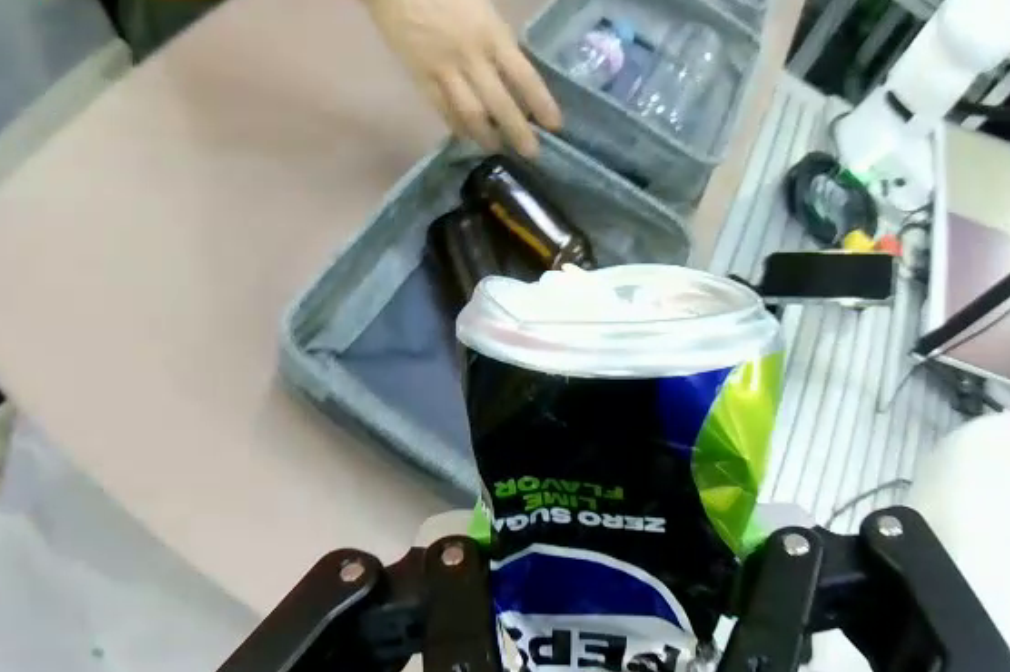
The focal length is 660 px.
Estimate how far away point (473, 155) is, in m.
0.583
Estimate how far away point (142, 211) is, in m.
0.521
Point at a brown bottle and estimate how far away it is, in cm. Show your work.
Pixel: (500, 186)
Edges: (516, 239), (549, 198)
Span in pixels = sqrt((549 - 516)**2 + (239 - 198)**2) = 53 px
Actual span ~ 4.3 cm
Depth = focal length * actual span / span in pixels = 660 * 4.3 / 53 = 53.5 cm
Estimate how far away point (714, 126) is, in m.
0.679
